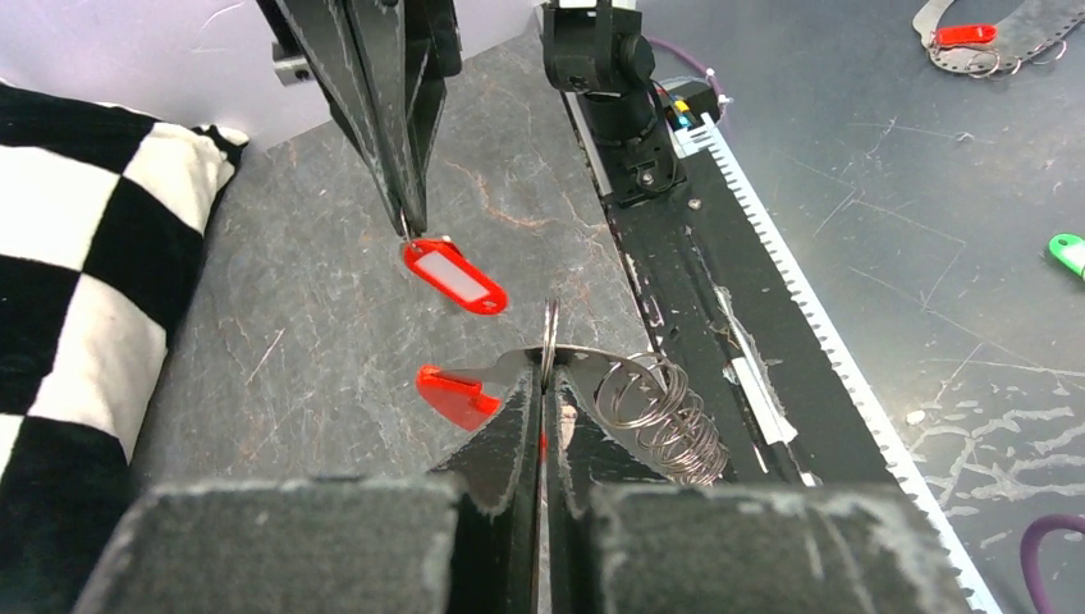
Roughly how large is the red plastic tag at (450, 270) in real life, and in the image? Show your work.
Actual size: about 4.5 cm
Edges: (410, 241), (504, 308)
Size in pixels = sqrt((504 - 410)^2 + (308 - 241)^2) = 115 px
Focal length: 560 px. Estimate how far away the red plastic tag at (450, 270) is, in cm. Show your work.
Distance = focal length * actual size / size in pixels = 560 * 4.5 / 115 = 21.9 cm
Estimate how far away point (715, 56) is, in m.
0.599
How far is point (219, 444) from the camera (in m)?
0.545
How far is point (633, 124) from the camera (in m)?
0.537
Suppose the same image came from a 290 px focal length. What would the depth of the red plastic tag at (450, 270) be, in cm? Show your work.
Distance = focal length * actual size / size in pixels = 290 * 4.5 / 115 = 11.3 cm
